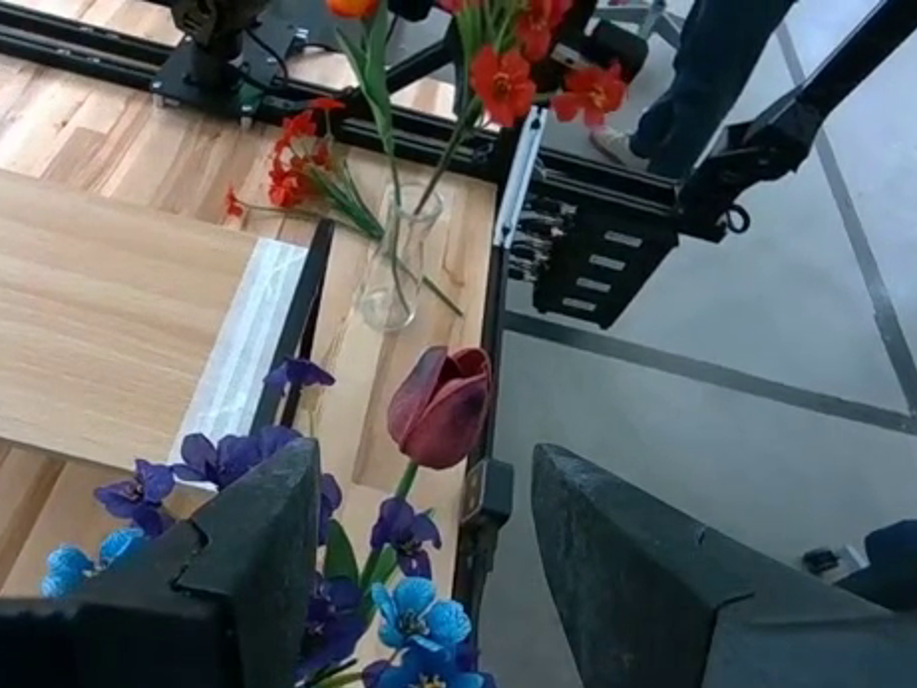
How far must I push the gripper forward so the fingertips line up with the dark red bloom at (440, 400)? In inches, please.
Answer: 4.4 inches
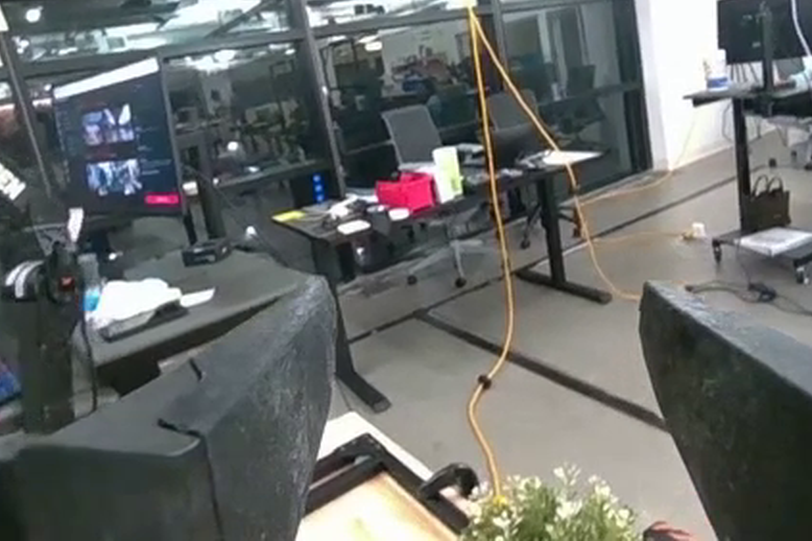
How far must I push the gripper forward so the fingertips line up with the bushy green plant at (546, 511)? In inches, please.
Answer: 9.9 inches
